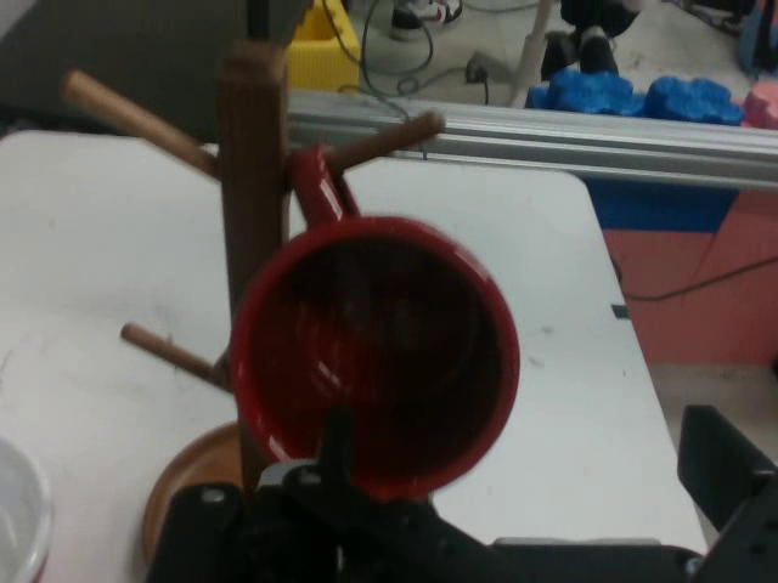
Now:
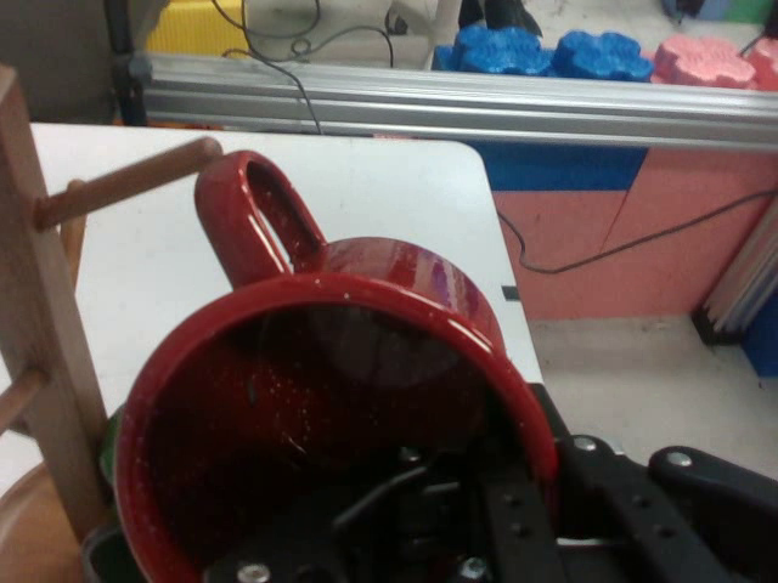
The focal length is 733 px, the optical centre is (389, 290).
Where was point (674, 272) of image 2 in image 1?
[758, 318]
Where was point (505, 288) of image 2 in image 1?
[614, 306]
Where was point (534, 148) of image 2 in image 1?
[625, 187]
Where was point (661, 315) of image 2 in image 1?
[743, 361]
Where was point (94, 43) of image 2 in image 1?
hidden
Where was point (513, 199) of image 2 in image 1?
hidden
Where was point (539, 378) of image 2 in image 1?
[652, 391]
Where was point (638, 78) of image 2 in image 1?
[730, 122]
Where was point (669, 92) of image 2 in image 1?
[763, 136]
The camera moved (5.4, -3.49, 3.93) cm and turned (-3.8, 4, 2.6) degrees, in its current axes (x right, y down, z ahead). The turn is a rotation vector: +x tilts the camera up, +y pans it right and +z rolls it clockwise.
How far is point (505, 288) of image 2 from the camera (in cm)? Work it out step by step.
In image 1: (614, 306)
Lens distortion: small
With the camera's turn undone = (614, 306) rotated by (3.8, -4, -2.6) degrees = (559, 249)
Parallax in x = 559 - 505 = 54 px
Pixels from centre = 559 - 389 = 170 px
Depth = (focal length × move right - pixels from centre × move ahead) / parallax = (733 × 5.4 - 170 × 3.93) / 54 = (3958.2 - 668.1) / 54 = 3290.1 / 54 = 60.9 cm
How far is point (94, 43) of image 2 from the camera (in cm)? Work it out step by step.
In image 1: hidden, so can't triangulate
Depth by eye ≈ 80.2 cm
